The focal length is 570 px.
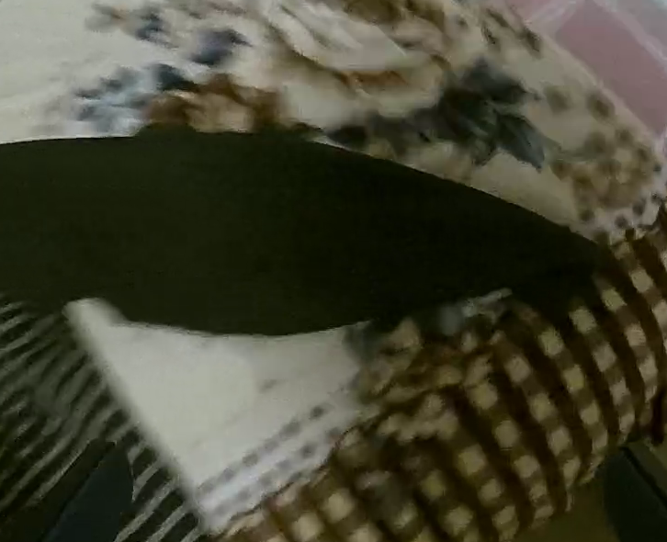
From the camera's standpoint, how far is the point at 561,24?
38.2 cm

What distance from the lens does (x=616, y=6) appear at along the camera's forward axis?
1.250 feet

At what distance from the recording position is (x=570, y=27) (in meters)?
0.38

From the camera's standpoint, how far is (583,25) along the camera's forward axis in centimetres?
38.0
